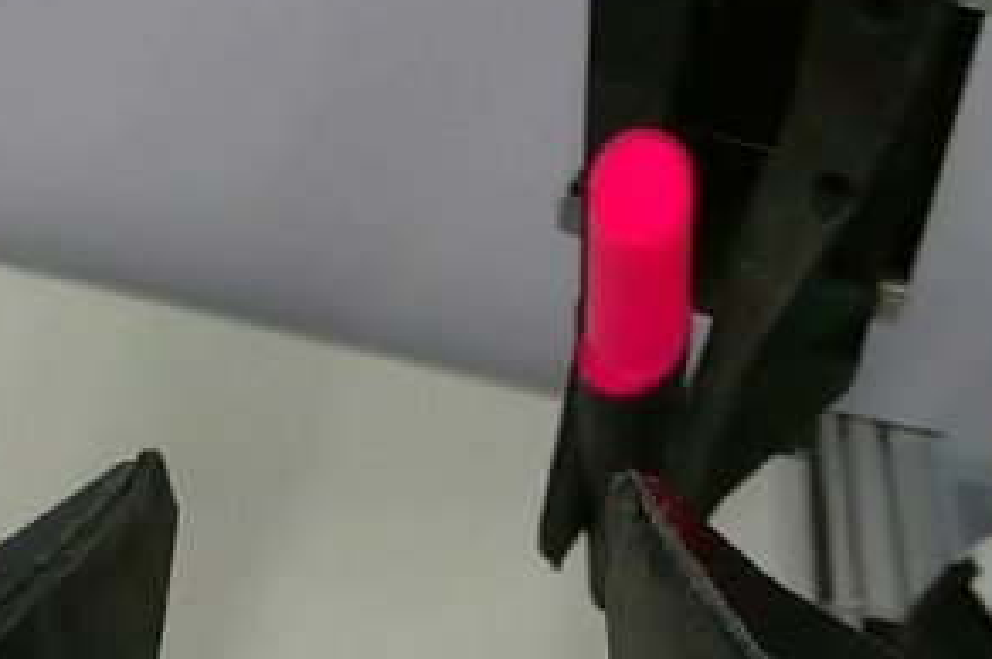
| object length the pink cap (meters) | 0.04 |
